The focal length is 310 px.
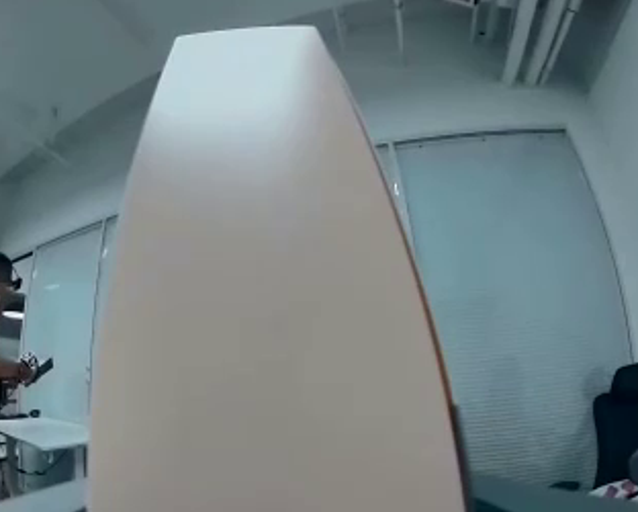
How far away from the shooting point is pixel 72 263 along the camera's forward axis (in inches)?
84.84

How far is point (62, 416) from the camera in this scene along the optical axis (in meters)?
1.658

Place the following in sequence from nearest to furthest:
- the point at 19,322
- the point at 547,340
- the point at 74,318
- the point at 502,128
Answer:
the point at 547,340 < the point at 502,128 < the point at 74,318 < the point at 19,322

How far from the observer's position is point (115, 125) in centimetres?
261.7

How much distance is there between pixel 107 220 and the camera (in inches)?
86.28

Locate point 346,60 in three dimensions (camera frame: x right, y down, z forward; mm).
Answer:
(221, -1451, 2178)

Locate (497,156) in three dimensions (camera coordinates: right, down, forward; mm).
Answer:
(1031, -597, 1692)

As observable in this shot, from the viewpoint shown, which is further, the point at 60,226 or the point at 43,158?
the point at 43,158

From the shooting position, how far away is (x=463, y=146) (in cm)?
175.7

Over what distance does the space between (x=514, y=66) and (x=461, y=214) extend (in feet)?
3.537

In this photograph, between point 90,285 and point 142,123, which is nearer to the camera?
point 90,285

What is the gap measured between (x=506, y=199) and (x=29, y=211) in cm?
427.1

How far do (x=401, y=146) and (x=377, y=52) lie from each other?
35.60 inches

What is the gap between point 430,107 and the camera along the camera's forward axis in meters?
1.879

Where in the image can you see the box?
[275, 410]

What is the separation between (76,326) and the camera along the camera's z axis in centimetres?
190.4

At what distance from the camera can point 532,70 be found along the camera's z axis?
5.578ft

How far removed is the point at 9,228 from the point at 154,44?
2.763m
